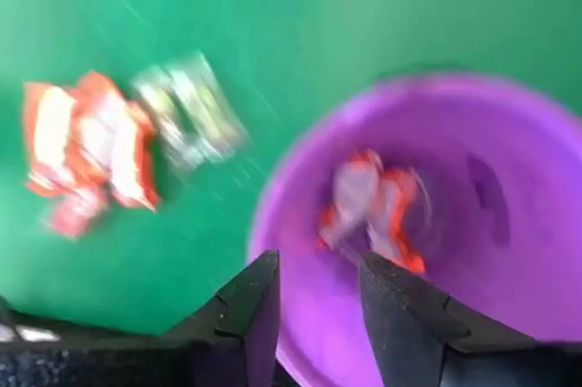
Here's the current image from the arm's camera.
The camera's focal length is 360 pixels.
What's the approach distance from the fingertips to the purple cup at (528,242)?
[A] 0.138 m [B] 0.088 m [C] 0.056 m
B

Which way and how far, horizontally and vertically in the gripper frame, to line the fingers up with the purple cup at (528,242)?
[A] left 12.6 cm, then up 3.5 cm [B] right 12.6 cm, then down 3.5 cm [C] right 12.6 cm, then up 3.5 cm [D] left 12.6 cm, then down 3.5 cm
B

